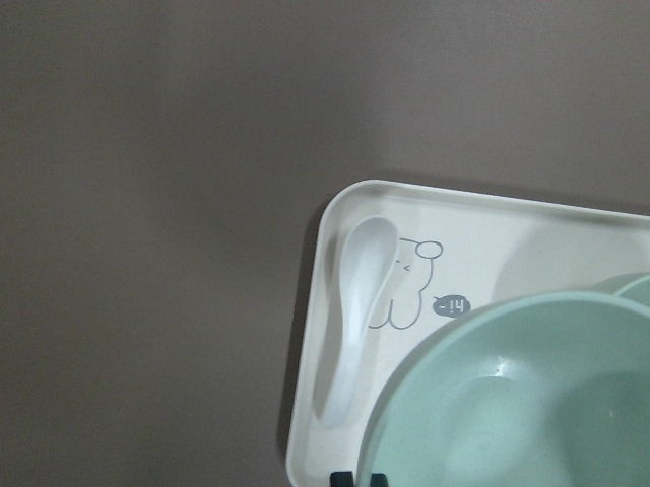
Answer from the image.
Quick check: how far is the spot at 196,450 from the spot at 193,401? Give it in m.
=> 0.035 metres
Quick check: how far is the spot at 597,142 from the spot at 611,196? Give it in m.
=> 0.041 metres
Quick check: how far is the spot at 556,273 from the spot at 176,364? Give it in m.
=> 0.272 metres
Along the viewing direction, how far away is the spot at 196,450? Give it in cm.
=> 31.0 centimetres
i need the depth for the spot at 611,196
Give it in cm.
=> 34.6 centimetres
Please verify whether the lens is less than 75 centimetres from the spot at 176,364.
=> yes
